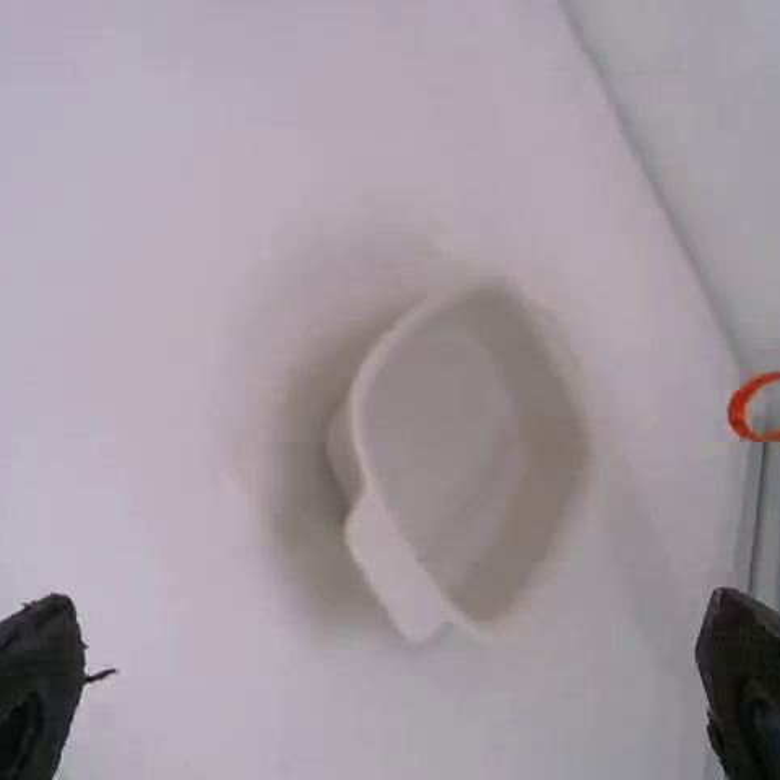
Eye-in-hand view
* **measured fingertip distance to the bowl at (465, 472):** 25.7 cm
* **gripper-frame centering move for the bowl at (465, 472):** 4.1 cm right and 11.8 cm down
